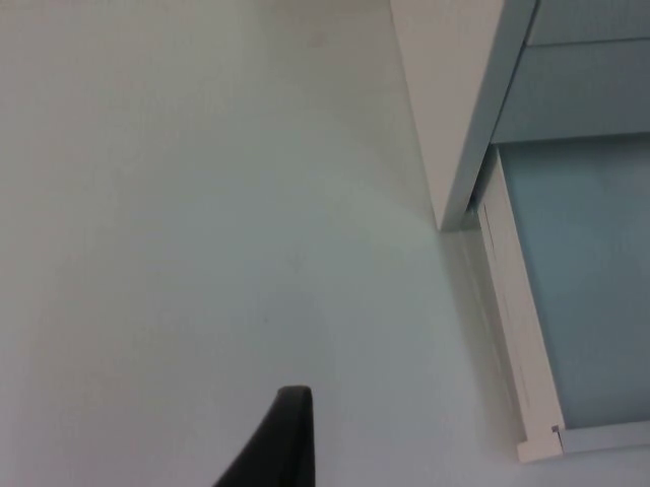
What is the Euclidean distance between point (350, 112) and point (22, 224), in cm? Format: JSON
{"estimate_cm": 26.6}
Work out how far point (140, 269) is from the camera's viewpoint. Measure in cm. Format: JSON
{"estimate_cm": 44.3}
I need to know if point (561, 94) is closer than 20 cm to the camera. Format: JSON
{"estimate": false}
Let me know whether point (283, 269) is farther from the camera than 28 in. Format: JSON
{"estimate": false}
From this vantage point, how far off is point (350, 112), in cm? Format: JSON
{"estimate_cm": 51.4}
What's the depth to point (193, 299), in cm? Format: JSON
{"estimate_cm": 43.1}
